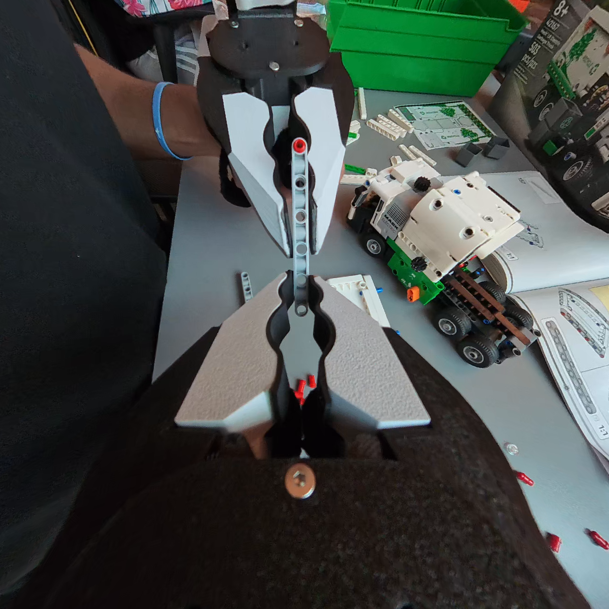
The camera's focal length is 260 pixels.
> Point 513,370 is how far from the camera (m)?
Approximately 0.246 metres.
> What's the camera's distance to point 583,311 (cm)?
Somewhere near 26.3 centimetres.
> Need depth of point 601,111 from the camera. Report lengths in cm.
Roughly 31.6 centimetres from the viewpoint.
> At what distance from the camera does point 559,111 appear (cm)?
It's 35.6 centimetres away.
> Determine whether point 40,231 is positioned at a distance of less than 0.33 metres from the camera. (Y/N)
Y
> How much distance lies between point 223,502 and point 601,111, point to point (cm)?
54.2 centimetres
